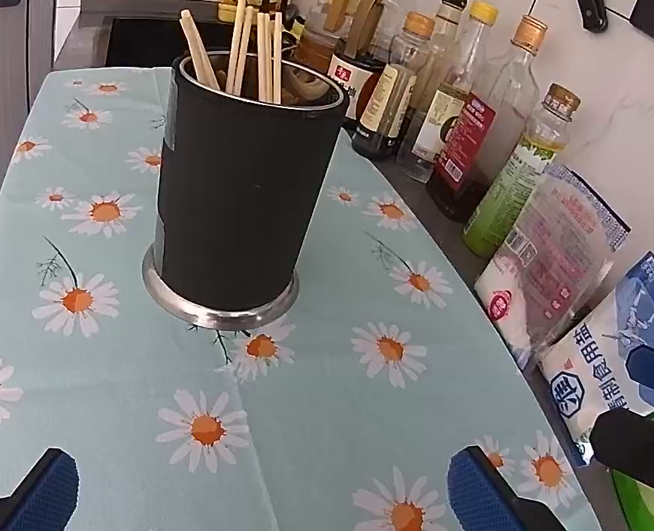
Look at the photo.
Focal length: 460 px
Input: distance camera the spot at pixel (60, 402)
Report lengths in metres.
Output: It's roughly 0.234 metres from the lens.
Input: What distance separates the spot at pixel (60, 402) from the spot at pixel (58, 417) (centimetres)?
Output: Somewhere around 1.1 centimetres.
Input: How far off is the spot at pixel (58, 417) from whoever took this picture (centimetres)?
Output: Estimated at 22.6 centimetres.
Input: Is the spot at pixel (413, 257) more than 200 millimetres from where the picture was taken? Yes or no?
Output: Yes.
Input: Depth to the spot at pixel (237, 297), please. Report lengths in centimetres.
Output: 31.2 centimetres from the camera.
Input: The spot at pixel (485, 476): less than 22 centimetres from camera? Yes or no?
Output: Yes.
